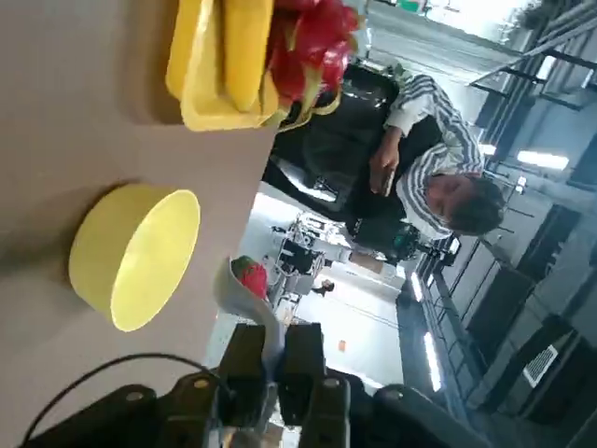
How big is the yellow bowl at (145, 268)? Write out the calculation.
Actual span ≈ 9.7 cm
Edges: (100, 312), (162, 188)
Span in pixels = sqrt((162 - 100)^2 + (312 - 188)^2) = 139 px
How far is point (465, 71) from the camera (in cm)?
583.6
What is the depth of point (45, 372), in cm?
27.7
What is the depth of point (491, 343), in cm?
501.0
